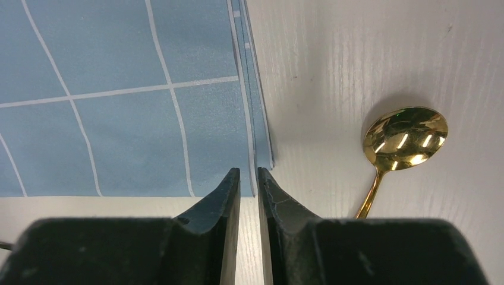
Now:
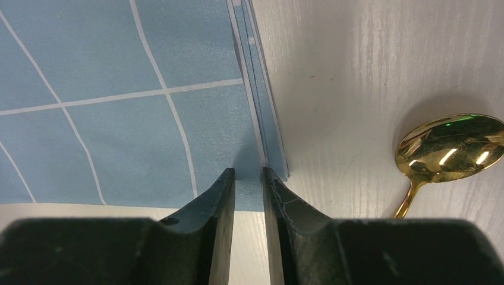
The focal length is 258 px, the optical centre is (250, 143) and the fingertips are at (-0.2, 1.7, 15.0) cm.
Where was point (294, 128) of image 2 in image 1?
[280, 122]
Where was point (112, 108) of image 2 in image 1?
[118, 102]
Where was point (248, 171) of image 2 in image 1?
[238, 161]
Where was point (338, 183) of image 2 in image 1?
[317, 173]
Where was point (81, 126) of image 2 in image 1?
[86, 118]
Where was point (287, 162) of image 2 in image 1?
[272, 153]
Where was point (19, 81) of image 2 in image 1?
[32, 75]
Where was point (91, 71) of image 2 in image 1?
[104, 67]
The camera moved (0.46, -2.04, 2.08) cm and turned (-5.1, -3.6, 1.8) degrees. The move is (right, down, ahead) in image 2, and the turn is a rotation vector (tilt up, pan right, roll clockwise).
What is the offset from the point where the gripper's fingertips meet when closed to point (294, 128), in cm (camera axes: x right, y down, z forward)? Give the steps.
In image 1: (280, 122)
Lens distortion: small
With the camera's turn undone = (280, 122) rotated by (5.1, 3.6, -1.8) degrees = (296, 97)
Disparity in y = 97 − 128 = -31 px
Pixels from centre = 97 − 143 = -46 px
Depth = (focal length × move down − pixels from centre × move ahead) ÷ disparity = (258 × (-2.04) − (-46) × 2.08) ÷ (-31) = (-526.32 − (-95.68)) ÷ (-31) = -430.64 ÷ (-31) = 13.9 cm
Right of the camera = (x − centre x) × depth ÷ focal length = (294 − 250) × 13.9 ÷ 258 = 2.4 cm
Down from the camera = (y − centre y) × depth ÷ focal length = (128 − 143) × 13.9 ÷ 258 = -0.8 cm
From the fingertips = (right, down, depth) − fingertips = (2.4, -0.8, 13.9) − (-0.2, 1.7, 15.0) = (2.6, -2.5, -1.1) cm
Is that point where the fingertips would close? no
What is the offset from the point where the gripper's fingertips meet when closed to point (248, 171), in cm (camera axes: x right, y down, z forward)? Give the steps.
In image 1: (238, 161)
Lens distortion: small
With the camera's turn undone = (238, 161) rotated by (5.1, 3.6, -1.8) degrees = (254, 138)
Disparity in y = 138 − 171 = -33 px
Pixels from centre = 138 − 143 = -5 px
Depth = (focal length × move down − pixels from centre × move ahead) ÷ disparity = (258 × (-2.04) − (-5) × 2.08) ÷ (-33) = (-526.32 − (-10.4)) ÷ (-33) = -515.92 ÷ (-33) = 15.6 cm
Right of the camera = (x − centre x) × depth ÷ focal length = (248 − 250) × 15.6 ÷ 258 = -0.1 cm
Down from the camera = (y − centre y) × depth ÷ focal length = (171 − 143) × 15.6 ÷ 258 = 1.7 cm
From the fingertips = (right, down, depth) − fingertips = (-0.1, 1.7, 15.6) − (-0.2, 1.7, 15.0) = (0.1, 0.0, 0.6) cm
Is that point where the fingertips would close? yes
